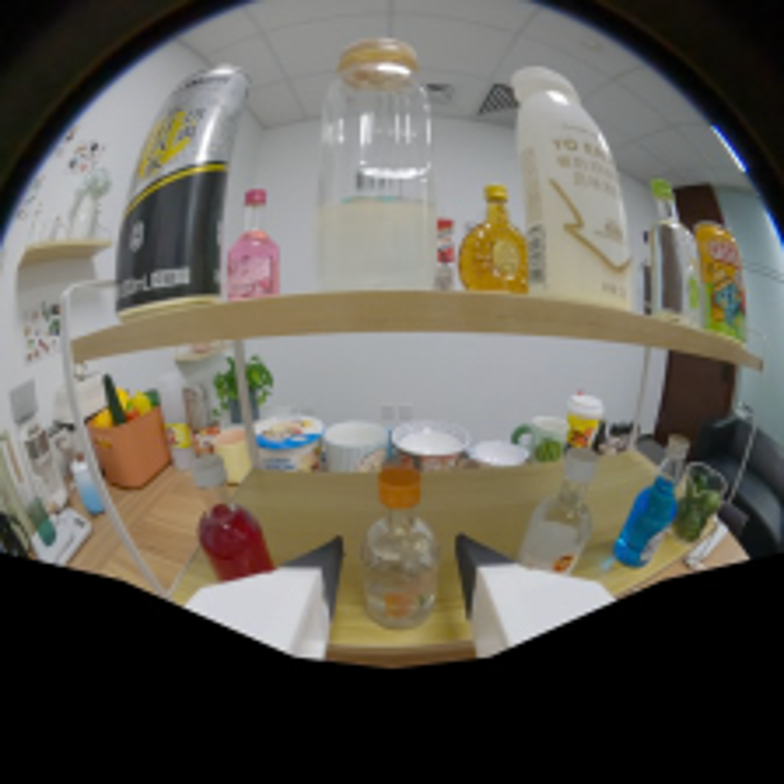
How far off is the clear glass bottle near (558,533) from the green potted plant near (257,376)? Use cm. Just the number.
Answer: 131.0
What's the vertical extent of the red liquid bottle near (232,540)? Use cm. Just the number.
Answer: 9.7
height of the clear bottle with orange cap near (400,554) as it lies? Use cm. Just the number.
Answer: 9.7
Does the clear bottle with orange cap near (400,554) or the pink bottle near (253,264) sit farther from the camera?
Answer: pink bottle
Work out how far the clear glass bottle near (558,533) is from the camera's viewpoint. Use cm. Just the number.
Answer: 12.8
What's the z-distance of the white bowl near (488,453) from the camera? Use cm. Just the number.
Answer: 59.1
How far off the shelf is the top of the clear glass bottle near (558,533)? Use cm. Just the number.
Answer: 9.7
